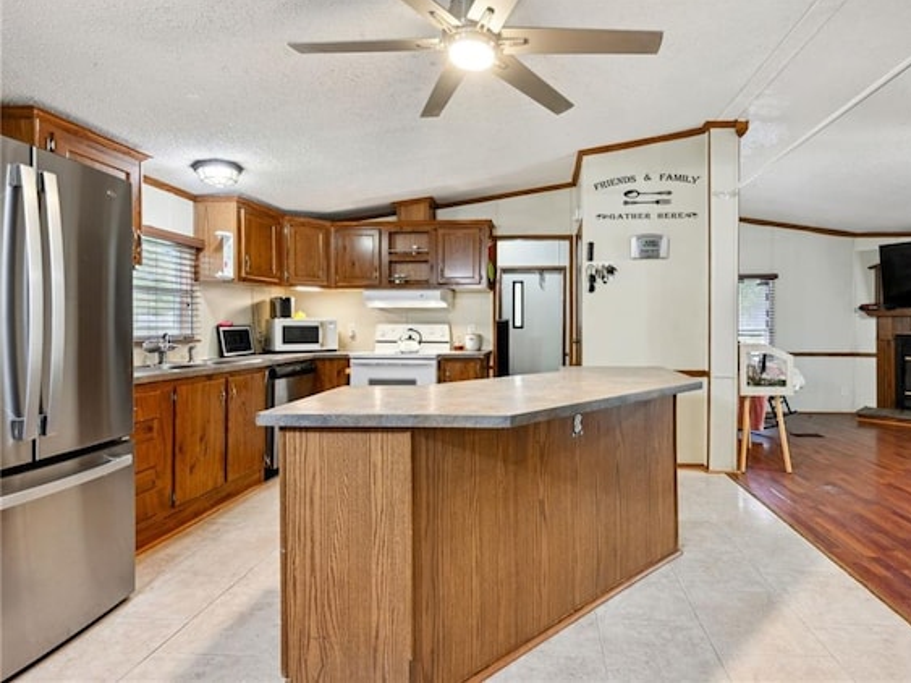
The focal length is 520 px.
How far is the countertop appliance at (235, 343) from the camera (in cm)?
446.9
